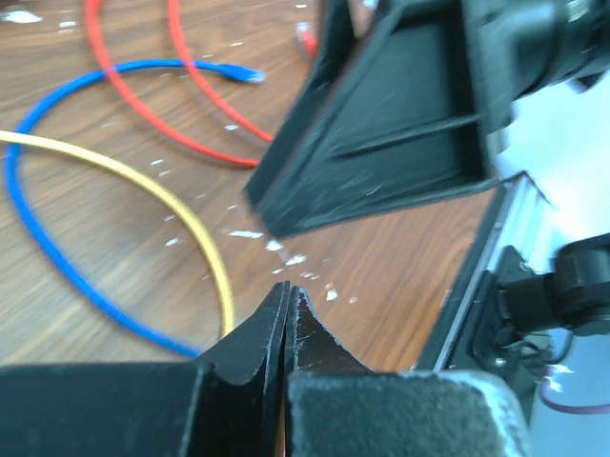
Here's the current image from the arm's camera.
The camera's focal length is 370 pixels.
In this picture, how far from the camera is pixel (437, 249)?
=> That's 17.5 in.
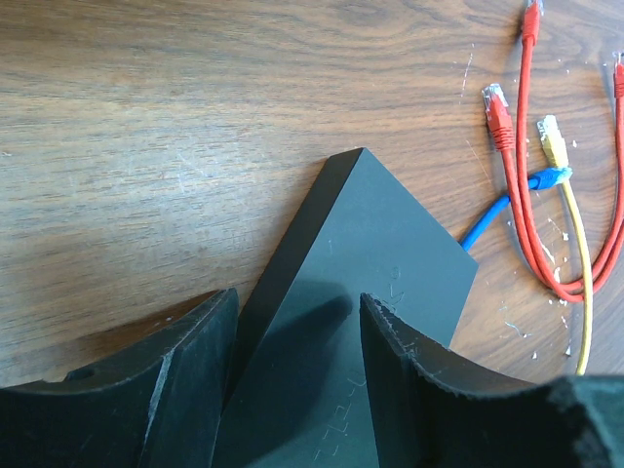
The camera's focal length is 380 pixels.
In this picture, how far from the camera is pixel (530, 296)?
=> That's 11.3 in.
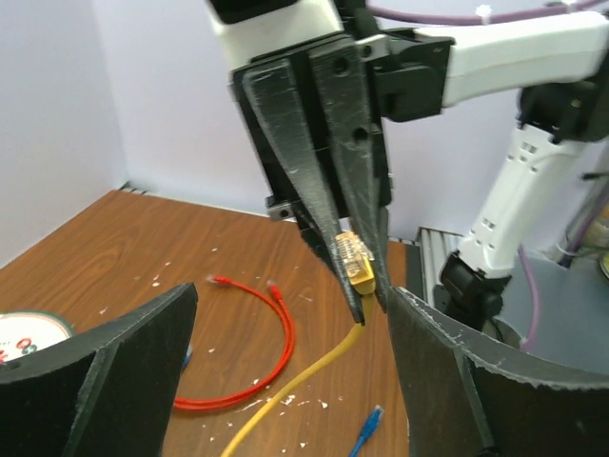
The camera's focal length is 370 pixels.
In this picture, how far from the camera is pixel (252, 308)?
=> That's 24.2 in.
